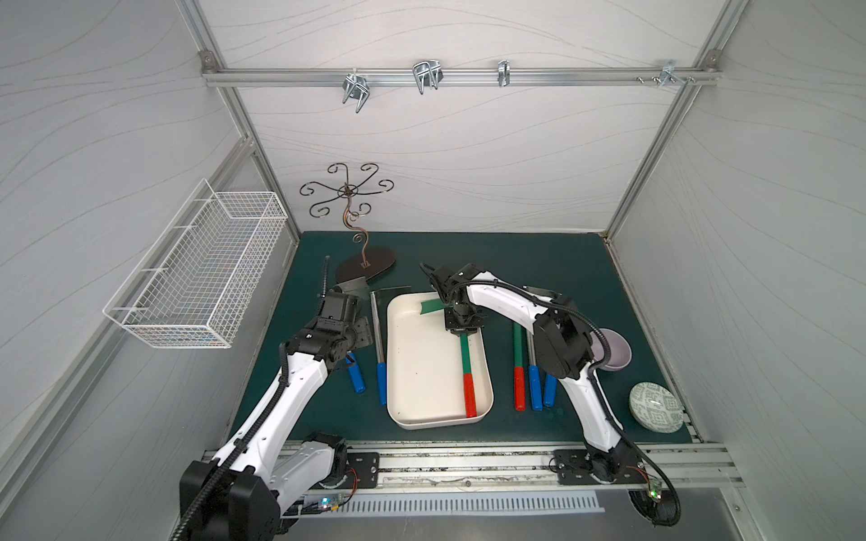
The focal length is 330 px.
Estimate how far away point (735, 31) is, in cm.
74.8
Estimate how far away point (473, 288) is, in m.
0.688
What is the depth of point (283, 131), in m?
0.947
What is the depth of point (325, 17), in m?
0.751
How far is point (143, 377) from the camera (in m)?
0.605
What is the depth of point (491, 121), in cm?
92.0
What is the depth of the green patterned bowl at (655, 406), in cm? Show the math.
Opposite edges: (643, 425), (667, 387)
Physical size ≈ 11.0 cm
Size in the image = sqrt((667 - 643)^2 + (425 - 387)^2) = 45 px
Distance from the camera = focal length * physical size / size in the image = 330 * 11.0 / 45 = 80.7 cm
